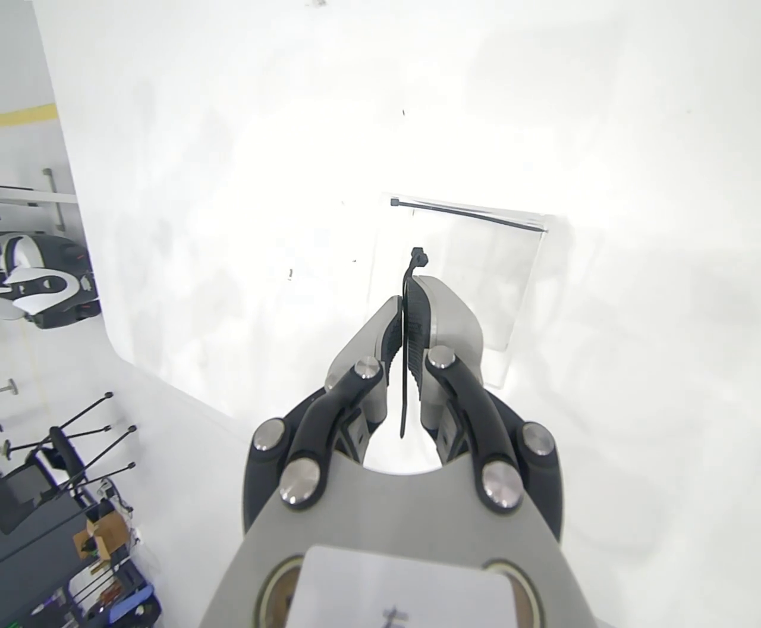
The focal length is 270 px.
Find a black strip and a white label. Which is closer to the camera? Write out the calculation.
Black strip: pixel (395, 201), depth ≈ 18.9 cm
White label: pixel (345, 587), depth ≈ 4.2 cm
Compare the depths: 4.2 < 18.9
Answer: white label
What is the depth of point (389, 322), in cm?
10.9
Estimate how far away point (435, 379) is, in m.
0.08
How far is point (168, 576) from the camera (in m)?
2.94
